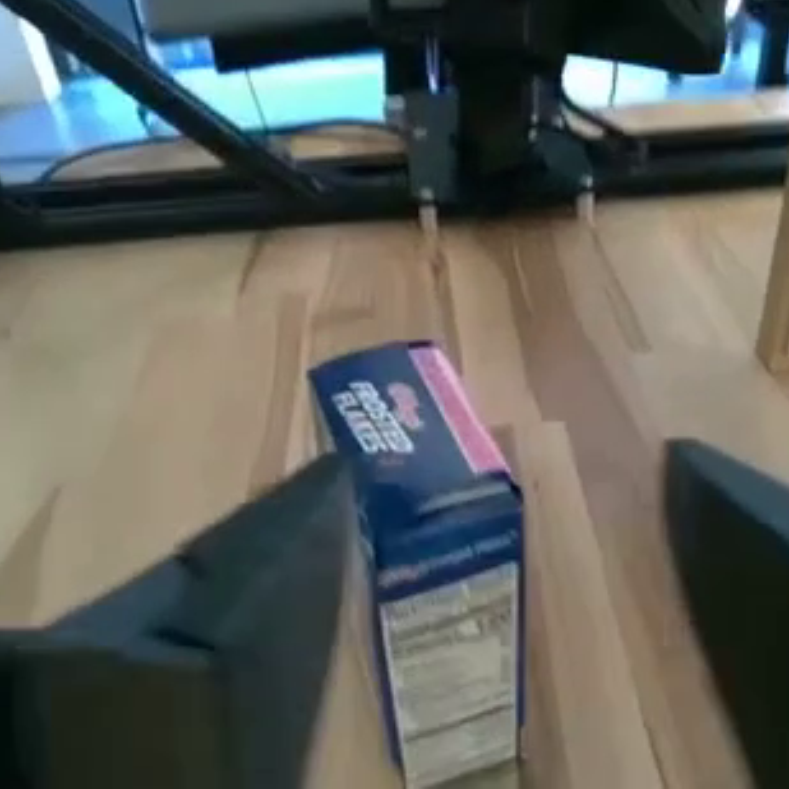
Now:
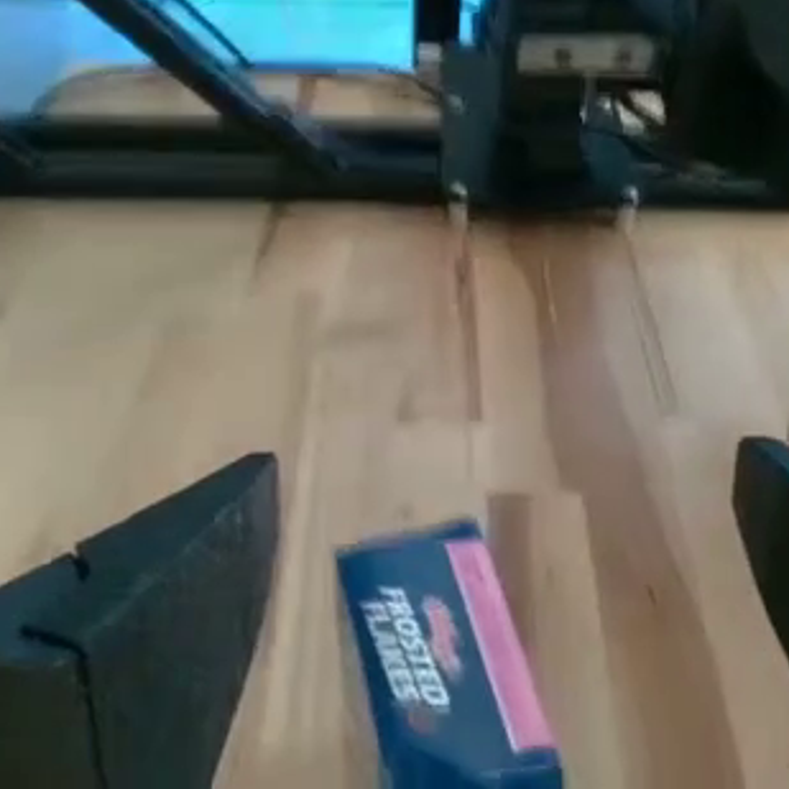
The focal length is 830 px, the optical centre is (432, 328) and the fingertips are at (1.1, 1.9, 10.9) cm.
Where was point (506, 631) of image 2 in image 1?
[462, 399]
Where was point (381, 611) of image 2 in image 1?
[350, 399]
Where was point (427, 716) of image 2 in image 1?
[394, 457]
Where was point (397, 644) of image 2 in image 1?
[365, 418]
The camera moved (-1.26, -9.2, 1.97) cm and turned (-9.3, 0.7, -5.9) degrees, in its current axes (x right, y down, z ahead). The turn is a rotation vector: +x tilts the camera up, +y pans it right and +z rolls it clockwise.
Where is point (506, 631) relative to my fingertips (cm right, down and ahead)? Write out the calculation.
Same point in image 1: (462, 399)
Lens distortion: small
Corrected for the turn = (462, 399) rotated by (9.3, -0.7, 5.9) degrees = (451, 266)
Parallax in y = 266 − 631 = -365 px
Pixels from centre = 266 − 328 = -62 px
Depth = (focal length × move down − pixels from centre × move ahead) / parallax = (830 × (-9.2) − (-62) × 1.97) / (-365) = (-7636 − (-122.14)) / (-365) = -7513.86 / (-365) = 20.6 cm
Right of the camera = (x − centre x) × depth / focal length = (506 − 432) × 20.6 / 830 = 1.8 cm
Down from the camera = (y − centre y) × depth / focal length = (631 − 328) × 20.6 / 830 = 7.5 cm
From the fingertips = (right, down, depth) − fingertips = (1.8, 7.5, 20.6) − (1.1, 1.9, 10.9) = (0.7, 5.6, 9.7) cm
If I closed now, would that point be between the fingertips? no
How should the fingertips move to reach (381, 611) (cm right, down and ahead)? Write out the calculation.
Same point in image 1: (350, 399)
Lens distortion: small
Corrected for the turn = (350, 399) rotated by (9.3, -0.7, 5.9) degrees = (340, 255)
Parallax in y = 255 − 611 = -356 px
Pixels from centre = 255 − 328 = -73 px
Depth = (focal length × move down − pixels from centre × move ahead) / parallax = (830 × (-9.2) − (-73) × 1.97) / (-356) = (-7636 − (-143.81)) / (-356) = -7492.19 / (-356) = 21.0 cm
Right of the camera = (x − centre x) × depth / focal length = (381 − 432) × 21.0 / 830 = -1.3 cm
Down from the camera = (y − centre y) × depth / focal length = (611 − 328) × 21.0 / 830 = 7.2 cm
From the fingertips = (right, down, depth) − fingertips = (-1.3, 7.2, 21.0) − (1.1, 1.9, 10.9) = (-2.4, 5.3, 10.1) cm
If I closed now, would that point be between the fingertips? no
